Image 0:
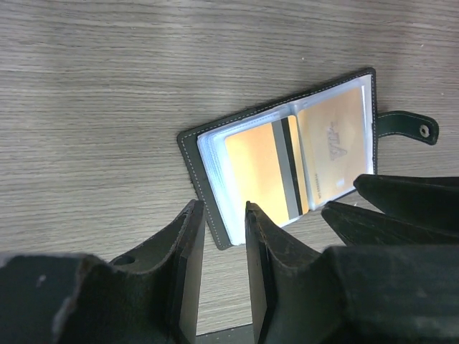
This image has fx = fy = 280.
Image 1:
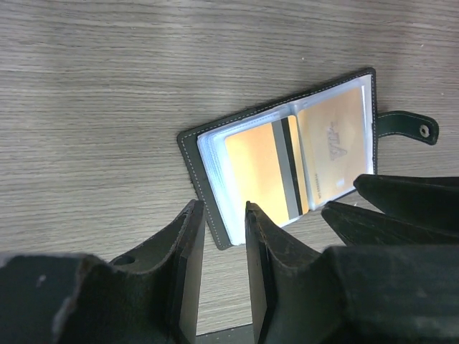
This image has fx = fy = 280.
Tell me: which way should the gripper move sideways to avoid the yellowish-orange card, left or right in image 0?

Left.

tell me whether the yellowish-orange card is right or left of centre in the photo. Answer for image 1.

Right.

